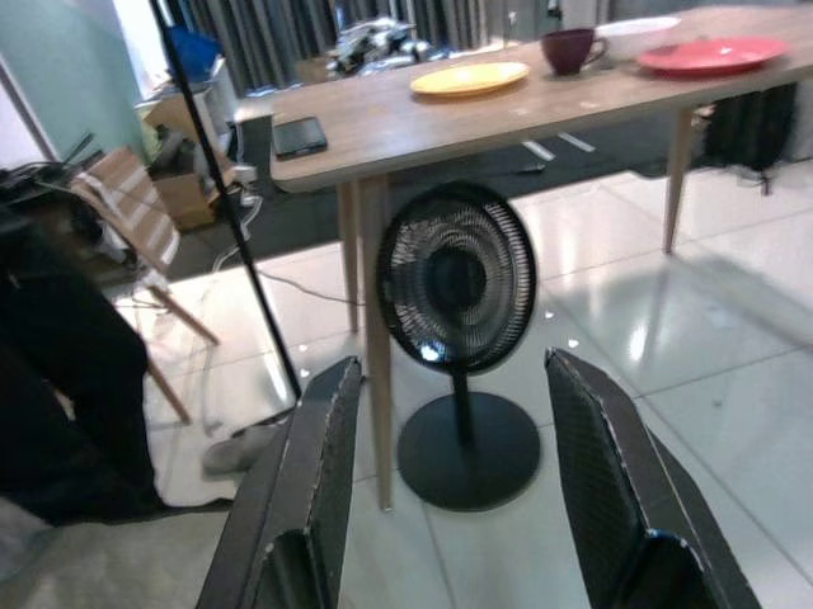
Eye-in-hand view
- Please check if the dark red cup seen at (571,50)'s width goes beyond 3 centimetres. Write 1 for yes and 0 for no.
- 1
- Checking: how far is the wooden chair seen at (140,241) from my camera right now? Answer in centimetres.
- Approx. 111.2 centimetres
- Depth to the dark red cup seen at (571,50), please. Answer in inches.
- Approx. 33.4 inches
